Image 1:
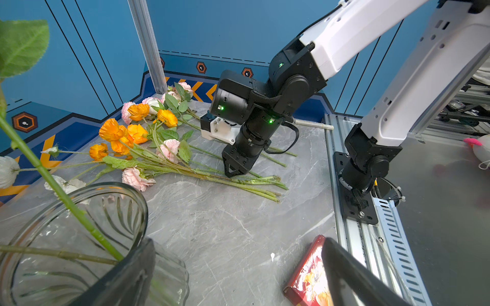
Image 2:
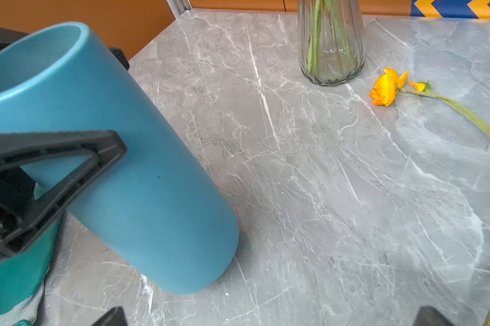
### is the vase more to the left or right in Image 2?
right

